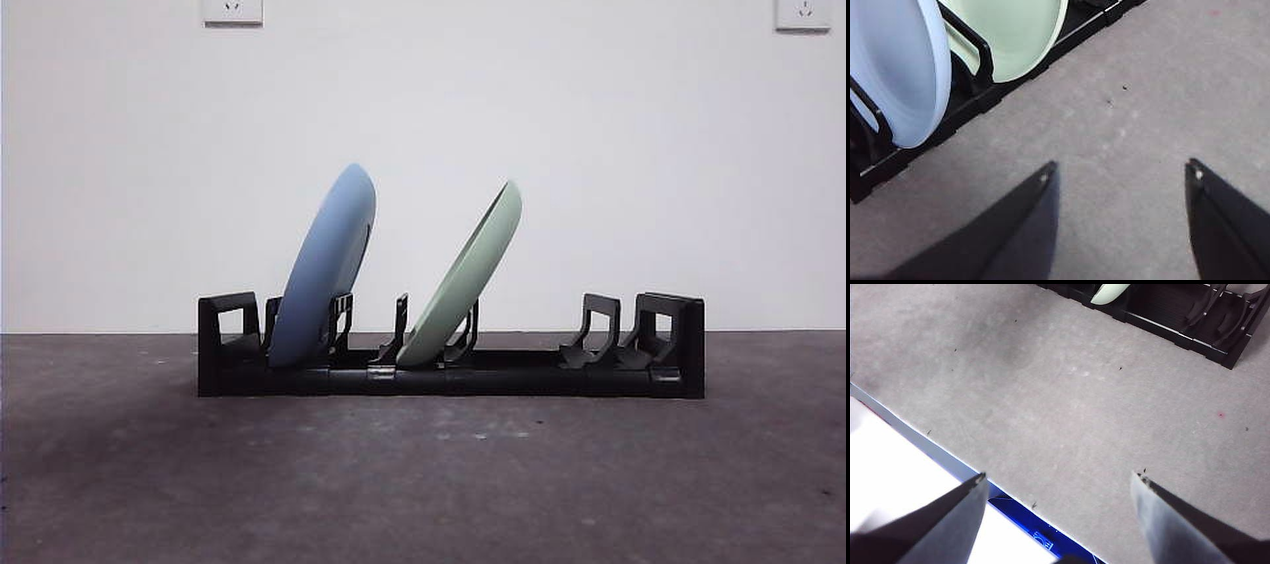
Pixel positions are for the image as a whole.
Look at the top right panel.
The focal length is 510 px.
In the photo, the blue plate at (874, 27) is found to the left of the gripper.
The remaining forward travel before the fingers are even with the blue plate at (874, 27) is fourteen inches.
